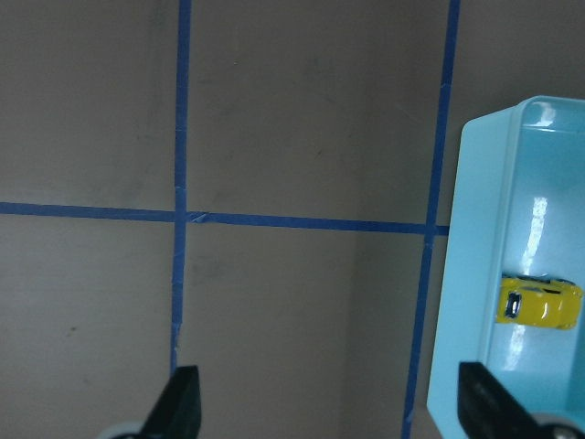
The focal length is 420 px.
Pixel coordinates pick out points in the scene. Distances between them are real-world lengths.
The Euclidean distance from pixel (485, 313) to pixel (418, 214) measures 0.112 meters.
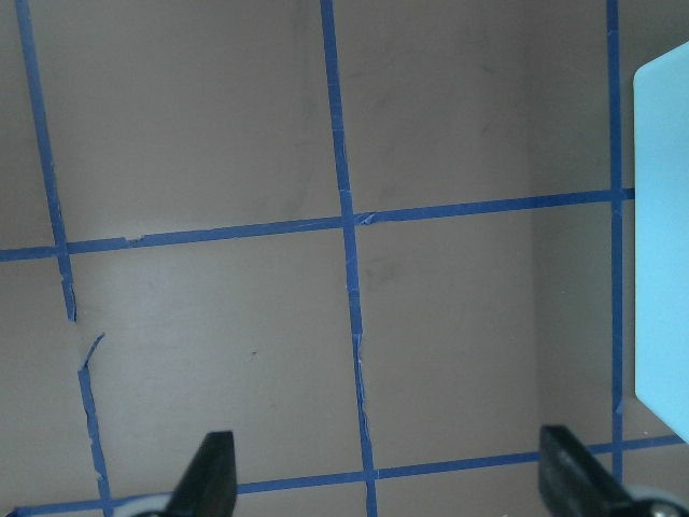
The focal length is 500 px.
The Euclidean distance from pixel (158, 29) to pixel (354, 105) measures 0.169 meters.
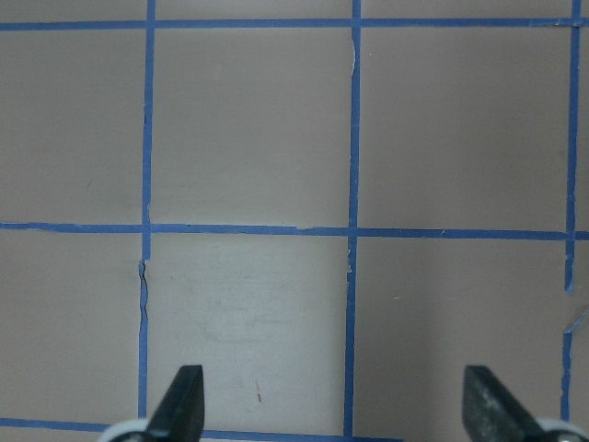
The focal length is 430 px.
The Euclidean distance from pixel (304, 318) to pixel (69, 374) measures 0.291 meters.
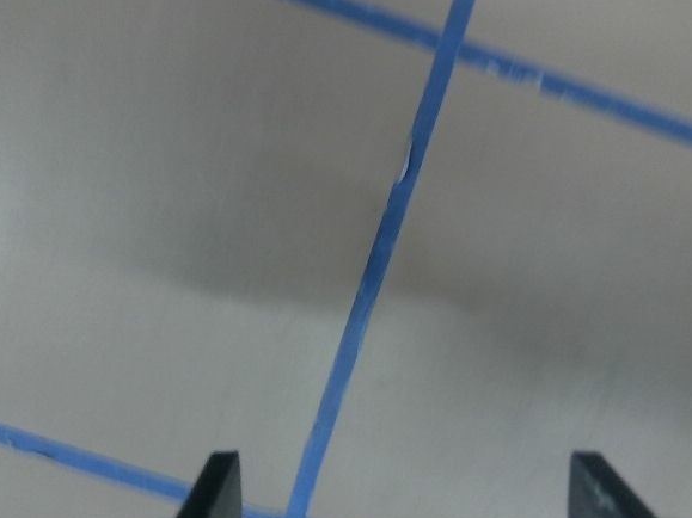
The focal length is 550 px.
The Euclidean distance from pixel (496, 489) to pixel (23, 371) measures 0.254 meters.
